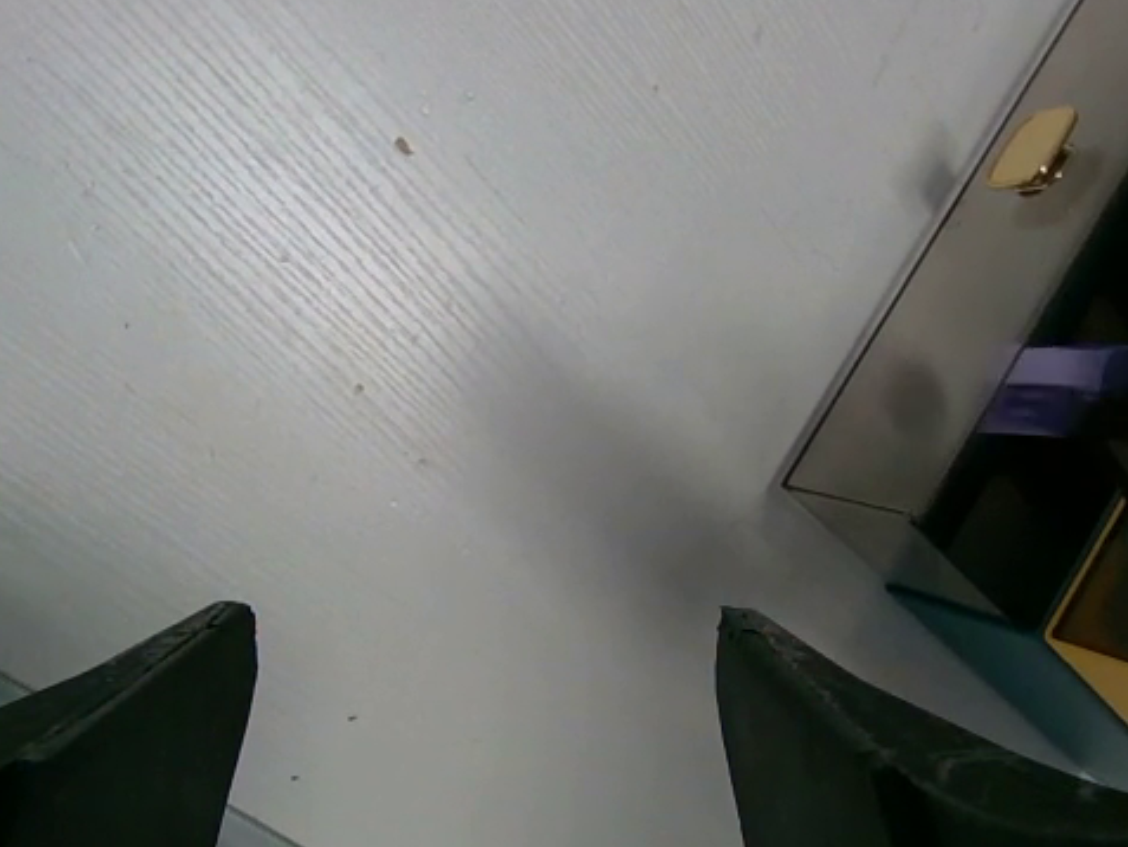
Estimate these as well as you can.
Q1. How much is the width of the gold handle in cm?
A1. 2.3

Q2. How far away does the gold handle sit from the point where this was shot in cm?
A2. 35.9

